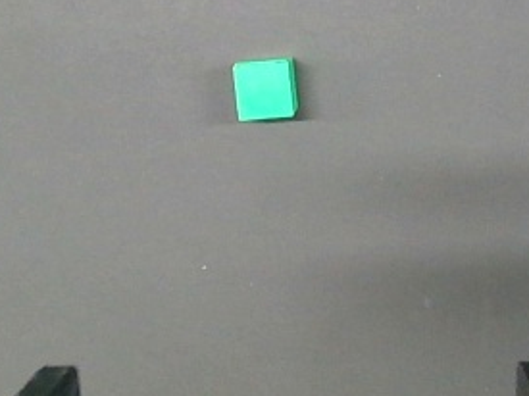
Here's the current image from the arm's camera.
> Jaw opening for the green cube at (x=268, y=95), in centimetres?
3.9 centimetres
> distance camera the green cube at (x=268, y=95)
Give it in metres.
0.472 metres
